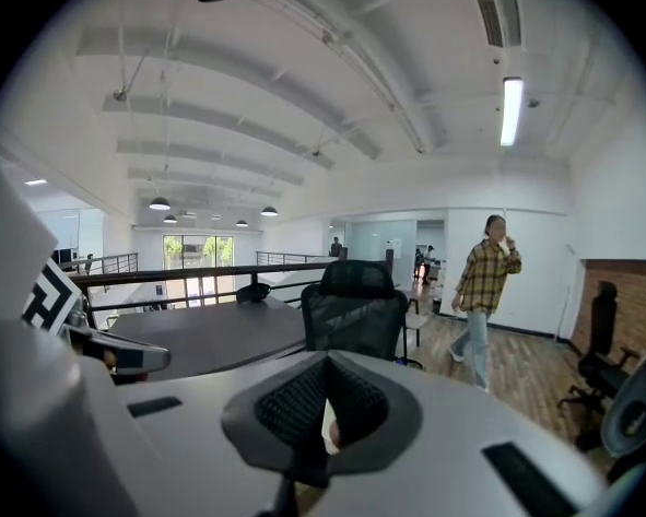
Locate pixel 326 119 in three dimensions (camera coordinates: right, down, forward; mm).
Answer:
(38, -2513, 2520)

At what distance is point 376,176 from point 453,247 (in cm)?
245.4

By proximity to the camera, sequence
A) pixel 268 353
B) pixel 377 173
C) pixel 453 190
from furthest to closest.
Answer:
pixel 377 173, pixel 453 190, pixel 268 353

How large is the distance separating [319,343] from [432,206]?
136.45 inches

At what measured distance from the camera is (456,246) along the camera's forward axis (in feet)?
8.706

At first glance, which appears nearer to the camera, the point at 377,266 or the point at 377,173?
the point at 377,266

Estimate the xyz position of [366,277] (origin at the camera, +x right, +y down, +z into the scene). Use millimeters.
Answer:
(203, 86, 748)

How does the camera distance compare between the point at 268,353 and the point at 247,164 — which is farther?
the point at 247,164

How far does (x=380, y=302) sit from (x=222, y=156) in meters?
5.100

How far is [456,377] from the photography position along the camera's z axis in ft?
3.746

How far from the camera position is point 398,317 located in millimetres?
724

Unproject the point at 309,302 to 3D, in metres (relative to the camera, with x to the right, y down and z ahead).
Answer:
(-0.065, 0.213, 0.785)

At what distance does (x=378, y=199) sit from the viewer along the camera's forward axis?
3785mm

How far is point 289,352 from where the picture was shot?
677 mm

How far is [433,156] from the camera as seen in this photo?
2.839 metres

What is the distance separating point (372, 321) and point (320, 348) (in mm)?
281

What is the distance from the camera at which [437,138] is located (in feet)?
7.998

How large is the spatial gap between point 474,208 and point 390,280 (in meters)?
3.216

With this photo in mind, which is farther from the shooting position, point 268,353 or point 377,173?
point 377,173

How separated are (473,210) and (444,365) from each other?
2.794 meters

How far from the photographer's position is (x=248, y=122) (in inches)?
108.61

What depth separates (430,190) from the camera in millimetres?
2936

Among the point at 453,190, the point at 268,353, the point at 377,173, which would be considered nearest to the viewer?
the point at 268,353
